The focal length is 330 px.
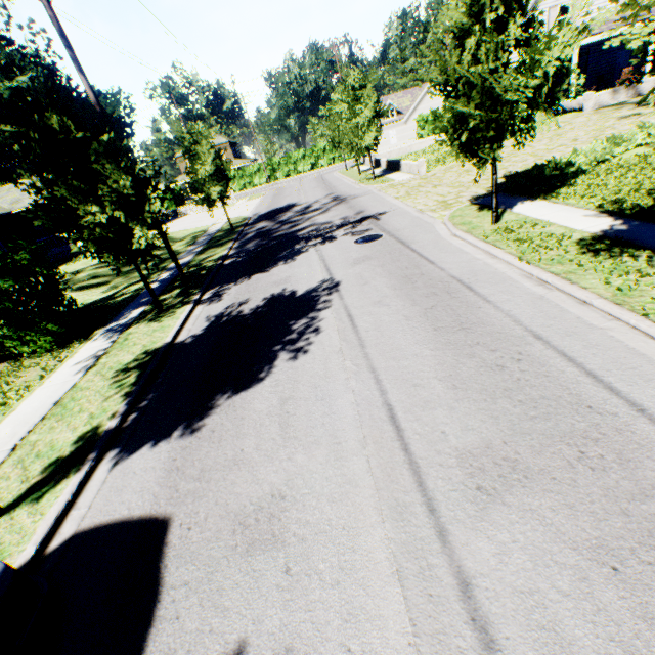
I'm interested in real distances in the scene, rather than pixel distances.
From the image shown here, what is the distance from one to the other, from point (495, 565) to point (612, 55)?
37820 millimetres

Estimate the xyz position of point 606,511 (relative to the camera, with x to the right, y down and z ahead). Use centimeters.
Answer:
(259, 171, 304)

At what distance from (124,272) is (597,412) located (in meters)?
21.0

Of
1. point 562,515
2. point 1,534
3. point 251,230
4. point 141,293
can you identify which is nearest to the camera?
point 562,515

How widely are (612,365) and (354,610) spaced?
4.44 metres

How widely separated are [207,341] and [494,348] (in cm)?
656

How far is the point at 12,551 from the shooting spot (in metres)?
4.22

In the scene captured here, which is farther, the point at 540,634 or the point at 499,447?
the point at 499,447

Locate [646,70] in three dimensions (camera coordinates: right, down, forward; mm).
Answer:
(20990, -16947, 21562)

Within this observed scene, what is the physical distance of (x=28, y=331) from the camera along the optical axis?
982cm

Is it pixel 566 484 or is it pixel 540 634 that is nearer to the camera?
pixel 540 634

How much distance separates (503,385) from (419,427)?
4.56ft

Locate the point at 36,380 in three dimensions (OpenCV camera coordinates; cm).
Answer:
(-799, 145, 899)

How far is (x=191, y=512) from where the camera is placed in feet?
13.7

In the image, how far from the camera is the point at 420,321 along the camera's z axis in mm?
6609

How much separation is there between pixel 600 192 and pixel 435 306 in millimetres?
7565

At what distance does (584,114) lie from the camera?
19984mm

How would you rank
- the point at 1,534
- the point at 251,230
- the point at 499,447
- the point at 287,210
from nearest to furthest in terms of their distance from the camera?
the point at 499,447 → the point at 1,534 → the point at 251,230 → the point at 287,210

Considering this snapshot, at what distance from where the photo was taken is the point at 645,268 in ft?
19.7

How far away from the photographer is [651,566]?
2.64 metres

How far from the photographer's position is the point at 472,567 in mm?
2934

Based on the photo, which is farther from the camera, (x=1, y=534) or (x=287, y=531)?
(x=1, y=534)

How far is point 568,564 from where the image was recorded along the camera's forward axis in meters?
2.78
